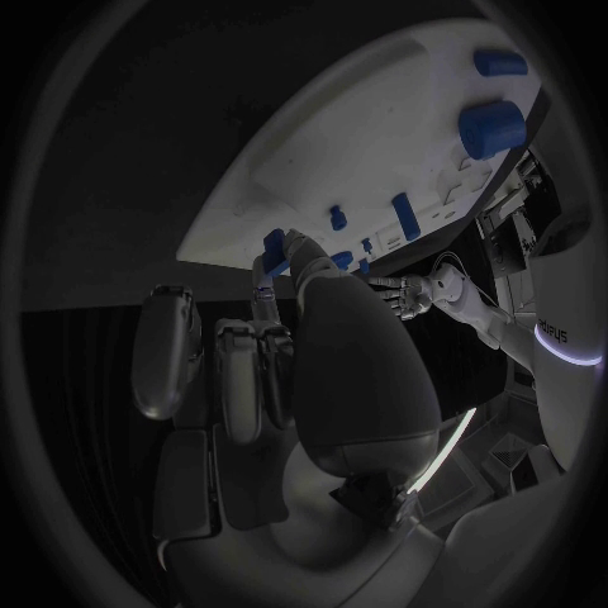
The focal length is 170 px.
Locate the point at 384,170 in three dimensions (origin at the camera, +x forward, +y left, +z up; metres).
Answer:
(0.105, -0.064, 0.081)

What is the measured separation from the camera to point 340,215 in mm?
131

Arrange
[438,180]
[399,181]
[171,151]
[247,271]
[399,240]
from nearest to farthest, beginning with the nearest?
[171,151], [399,181], [438,180], [247,271], [399,240]

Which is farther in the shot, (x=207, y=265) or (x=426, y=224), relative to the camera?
(x=426, y=224)

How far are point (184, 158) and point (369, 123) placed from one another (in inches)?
4.22

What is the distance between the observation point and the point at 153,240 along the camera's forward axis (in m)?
0.11

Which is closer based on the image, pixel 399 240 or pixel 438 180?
pixel 438 180

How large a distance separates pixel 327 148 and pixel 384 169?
0.06 m

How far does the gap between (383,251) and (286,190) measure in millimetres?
315

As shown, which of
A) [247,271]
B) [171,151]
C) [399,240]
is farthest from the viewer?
[399,240]

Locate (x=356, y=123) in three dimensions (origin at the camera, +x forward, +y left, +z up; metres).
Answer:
(0.068, -0.030, 0.076)

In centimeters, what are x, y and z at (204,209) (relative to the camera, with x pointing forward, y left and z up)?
(11.0, 7.3, 5.7)

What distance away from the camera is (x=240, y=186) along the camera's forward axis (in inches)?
4.08

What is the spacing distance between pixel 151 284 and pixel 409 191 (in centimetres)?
30.7

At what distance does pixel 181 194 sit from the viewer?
0.09m

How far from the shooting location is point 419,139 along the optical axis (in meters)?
0.08

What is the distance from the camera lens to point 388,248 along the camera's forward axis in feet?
1.03

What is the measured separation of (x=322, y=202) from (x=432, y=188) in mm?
163

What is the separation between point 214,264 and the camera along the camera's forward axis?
0.18m

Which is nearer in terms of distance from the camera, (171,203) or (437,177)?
(171,203)

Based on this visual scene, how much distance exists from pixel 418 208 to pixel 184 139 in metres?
0.28

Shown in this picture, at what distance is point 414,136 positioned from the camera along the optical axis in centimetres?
7.8

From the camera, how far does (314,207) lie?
0.13 m
